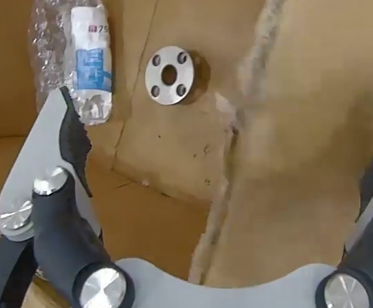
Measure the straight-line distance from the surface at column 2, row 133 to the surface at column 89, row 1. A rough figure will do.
About 176 millimeters, straight-line.
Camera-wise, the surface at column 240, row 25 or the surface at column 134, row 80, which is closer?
It looks like the surface at column 240, row 25 is nearer.
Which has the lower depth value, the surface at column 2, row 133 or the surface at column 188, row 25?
Looks like the surface at column 188, row 25.
